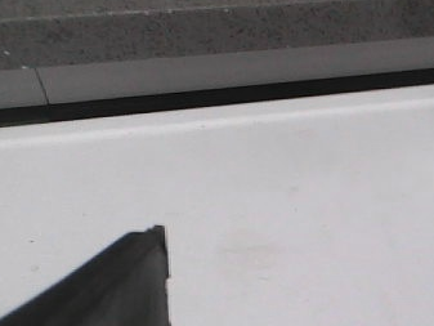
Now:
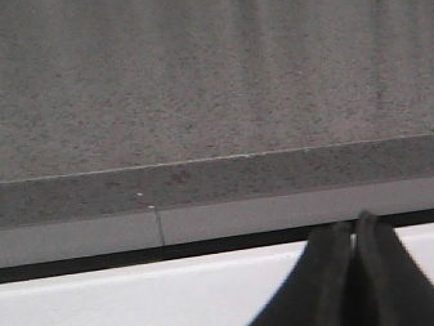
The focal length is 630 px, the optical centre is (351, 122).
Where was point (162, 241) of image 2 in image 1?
[47, 100]
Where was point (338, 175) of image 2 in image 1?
[265, 40]
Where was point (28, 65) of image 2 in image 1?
out of view
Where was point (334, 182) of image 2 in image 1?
[260, 46]
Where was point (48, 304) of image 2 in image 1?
out of view
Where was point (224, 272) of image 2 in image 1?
[126, 142]
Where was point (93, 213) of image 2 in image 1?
out of view
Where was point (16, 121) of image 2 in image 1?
out of view
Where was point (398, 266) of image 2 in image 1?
on the gripper
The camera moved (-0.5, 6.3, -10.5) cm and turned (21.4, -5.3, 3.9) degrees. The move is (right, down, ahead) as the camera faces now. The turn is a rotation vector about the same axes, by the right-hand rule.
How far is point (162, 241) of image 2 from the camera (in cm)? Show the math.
Same point in image 1: (47, 100)
Lens distortion: small
With the camera's turn undone = (47, 100) rotated by (-21.4, 5.3, -3.9) degrees = (107, 360)
Parallax in y = 360 - 241 = 119 px
Pixels from centre = 360 - 122 = 238 px
Depth = (focal length * move down - pixels from centre * move ahead) / parallax = (630 * 6.3 - 238 * (-10.5)) / 119 = (3969 - (-2499)) / 119 = 6468 / 119 = 54.4 cm
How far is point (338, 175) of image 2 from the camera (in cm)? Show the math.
Same point in image 1: (265, 40)
Lens distortion: small
With the camera's turn undone = (265, 40) rotated by (-21.4, 5.3, -3.9) degrees = (326, 283)
Parallax in y = 283 - 175 = 108 px
Pixels from centre = 283 - 122 = 161 px
Depth = (focal length * move down - pixels from centre * move ahead) / parallax = (630 * 6.3 - 161 * (-10.5)) / 108 = (3969 - (-1690.5)) / 108 = 5659.5 / 108 = 52.4 cm
